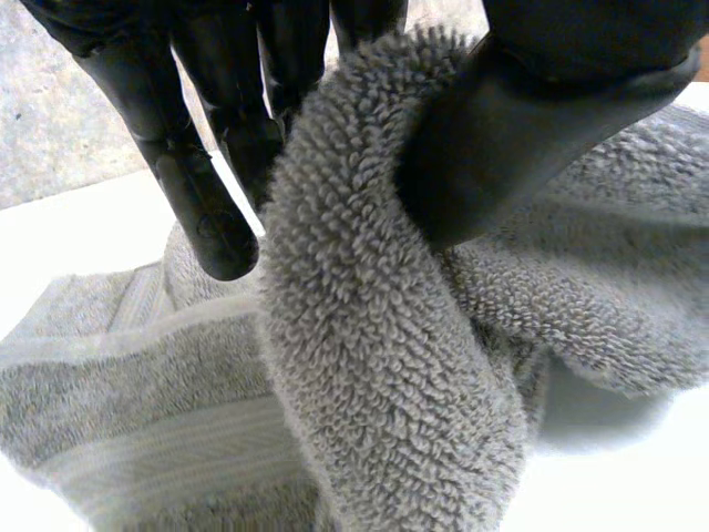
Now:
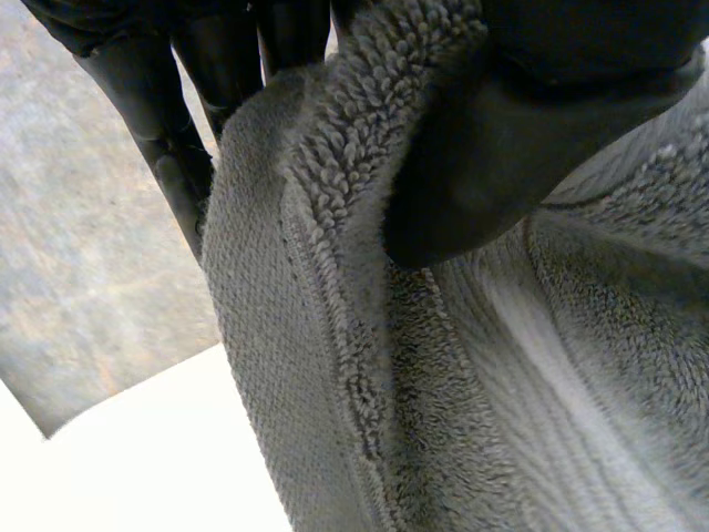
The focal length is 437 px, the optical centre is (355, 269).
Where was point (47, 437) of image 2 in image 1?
out of view
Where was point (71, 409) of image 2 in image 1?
out of view
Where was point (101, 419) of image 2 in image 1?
out of view
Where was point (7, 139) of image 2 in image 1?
out of view
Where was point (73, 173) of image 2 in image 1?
out of view
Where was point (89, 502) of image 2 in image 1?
out of view
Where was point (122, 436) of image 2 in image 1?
out of view
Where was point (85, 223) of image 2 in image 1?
out of view
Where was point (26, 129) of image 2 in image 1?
out of view
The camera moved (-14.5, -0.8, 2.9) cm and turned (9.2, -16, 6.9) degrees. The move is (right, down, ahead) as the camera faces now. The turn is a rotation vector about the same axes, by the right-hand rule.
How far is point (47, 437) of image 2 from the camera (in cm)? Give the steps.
Same point in image 1: out of view, so can't triangulate
Estimated depth ~ 52.0 cm
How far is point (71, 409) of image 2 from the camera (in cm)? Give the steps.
Same point in image 1: out of view, so can't triangulate
Estimated depth ~ 54.3 cm
